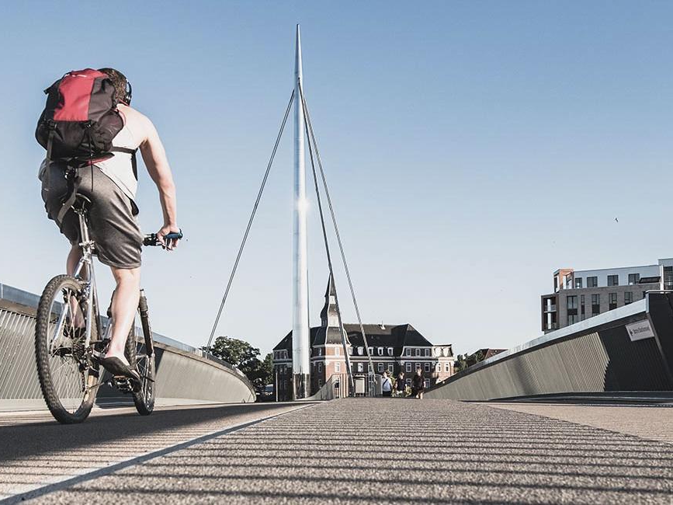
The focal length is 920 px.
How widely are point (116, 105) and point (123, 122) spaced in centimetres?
11

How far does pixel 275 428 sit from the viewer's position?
3.84 m

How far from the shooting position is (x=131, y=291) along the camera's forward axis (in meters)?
4.86

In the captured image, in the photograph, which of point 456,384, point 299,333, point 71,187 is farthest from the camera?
point 456,384

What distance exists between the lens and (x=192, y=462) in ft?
7.48

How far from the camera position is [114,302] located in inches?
190

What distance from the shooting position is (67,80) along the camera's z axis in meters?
4.53

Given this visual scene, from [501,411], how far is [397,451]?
164 inches

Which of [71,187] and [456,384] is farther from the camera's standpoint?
[456,384]

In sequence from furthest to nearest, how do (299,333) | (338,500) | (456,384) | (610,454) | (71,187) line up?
(456,384)
(299,333)
(71,187)
(610,454)
(338,500)

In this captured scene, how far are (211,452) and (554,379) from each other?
19.2 m

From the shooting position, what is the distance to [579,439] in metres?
3.38

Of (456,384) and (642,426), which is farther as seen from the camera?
(456,384)

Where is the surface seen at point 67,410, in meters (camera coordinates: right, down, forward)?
(-1.35, 0.79, 4.66)

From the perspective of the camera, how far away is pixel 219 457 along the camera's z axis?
2.43 m

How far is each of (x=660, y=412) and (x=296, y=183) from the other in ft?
85.0

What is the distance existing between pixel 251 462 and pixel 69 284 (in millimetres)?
2664

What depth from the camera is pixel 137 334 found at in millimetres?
5430

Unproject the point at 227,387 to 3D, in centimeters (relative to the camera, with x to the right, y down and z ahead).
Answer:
(-317, 394, 2692)

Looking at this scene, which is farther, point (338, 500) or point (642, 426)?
point (642, 426)

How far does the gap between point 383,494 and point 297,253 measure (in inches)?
1191

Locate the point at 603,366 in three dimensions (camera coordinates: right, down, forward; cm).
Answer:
(496, 211, 1687)

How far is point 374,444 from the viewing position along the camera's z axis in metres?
2.91
